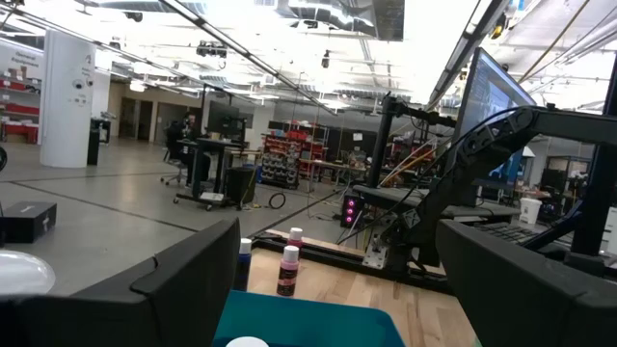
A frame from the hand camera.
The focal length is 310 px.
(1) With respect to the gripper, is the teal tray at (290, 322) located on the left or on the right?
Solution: Left
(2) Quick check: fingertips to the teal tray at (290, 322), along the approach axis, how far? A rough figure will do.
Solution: Approx. 23 centimetres
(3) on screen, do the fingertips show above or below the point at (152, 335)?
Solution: Above
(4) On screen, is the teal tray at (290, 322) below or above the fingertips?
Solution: Below
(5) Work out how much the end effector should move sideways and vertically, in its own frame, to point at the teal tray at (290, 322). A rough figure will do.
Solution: Left by 4 centimetres, down by 27 centimetres
